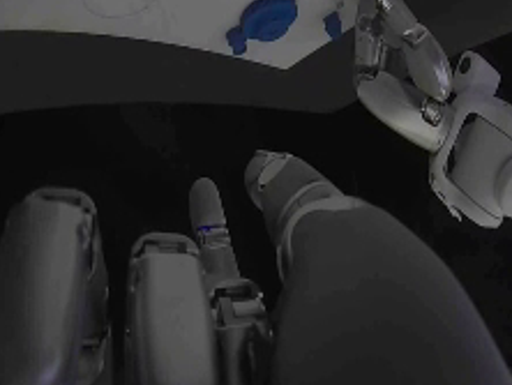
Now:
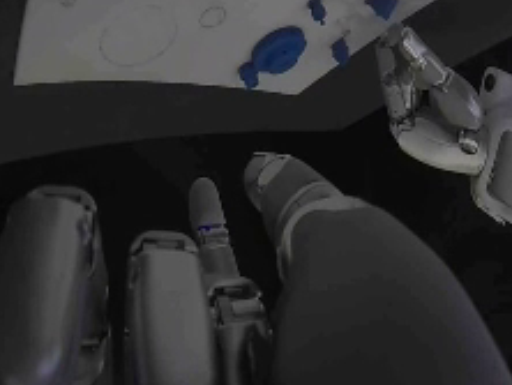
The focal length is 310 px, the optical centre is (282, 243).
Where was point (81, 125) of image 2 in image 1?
[61, 81]
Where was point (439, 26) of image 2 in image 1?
[434, 11]
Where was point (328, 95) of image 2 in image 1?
[318, 74]
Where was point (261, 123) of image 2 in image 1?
[248, 96]
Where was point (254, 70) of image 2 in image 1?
[243, 36]
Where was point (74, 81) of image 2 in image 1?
[54, 31]
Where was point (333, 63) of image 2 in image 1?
[325, 38]
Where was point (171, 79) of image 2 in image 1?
[156, 37]
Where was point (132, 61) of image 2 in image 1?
[115, 13]
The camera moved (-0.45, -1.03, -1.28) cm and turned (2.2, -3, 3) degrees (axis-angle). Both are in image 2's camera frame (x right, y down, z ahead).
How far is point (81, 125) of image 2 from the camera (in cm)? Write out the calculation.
Match in image 1: (61, 81)
Lens distortion: too large to triangulate
Estimated depth ≈ 28.1 cm
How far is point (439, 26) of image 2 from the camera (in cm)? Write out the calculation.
Match in image 1: (434, 11)
Lens distortion: too large to triangulate
Estimated depth ≈ 40.3 cm
